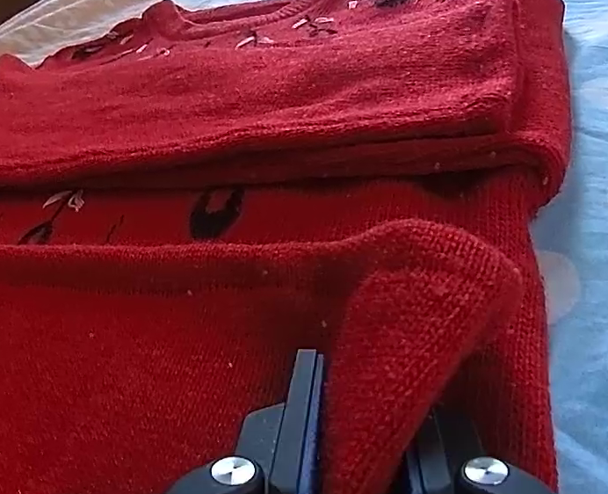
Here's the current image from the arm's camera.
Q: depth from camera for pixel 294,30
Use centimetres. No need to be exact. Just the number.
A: 30
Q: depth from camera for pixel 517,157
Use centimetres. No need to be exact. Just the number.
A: 15
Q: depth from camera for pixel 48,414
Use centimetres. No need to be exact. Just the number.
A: 13
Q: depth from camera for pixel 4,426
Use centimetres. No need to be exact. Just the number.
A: 13
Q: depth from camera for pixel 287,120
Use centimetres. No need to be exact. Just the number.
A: 18
